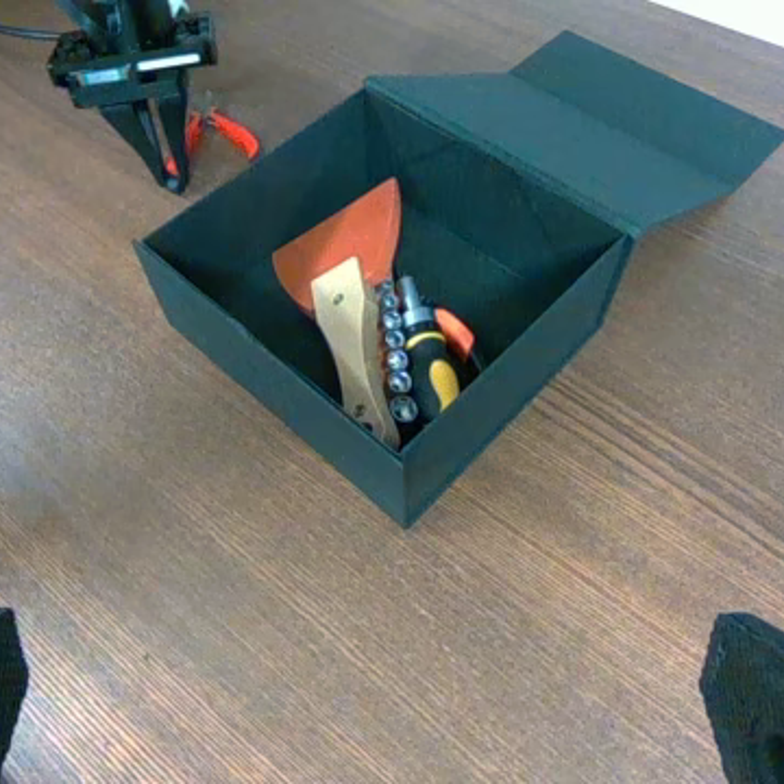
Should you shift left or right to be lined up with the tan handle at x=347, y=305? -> Looks like left.
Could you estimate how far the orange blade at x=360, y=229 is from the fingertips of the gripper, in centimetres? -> The orange blade at x=360, y=229 is 36.4cm away.
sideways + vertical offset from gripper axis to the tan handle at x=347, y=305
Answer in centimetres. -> It's 1.1cm left and 5.4cm down in the gripper's frame.
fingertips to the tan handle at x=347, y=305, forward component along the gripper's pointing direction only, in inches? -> Looks like 12.5in.
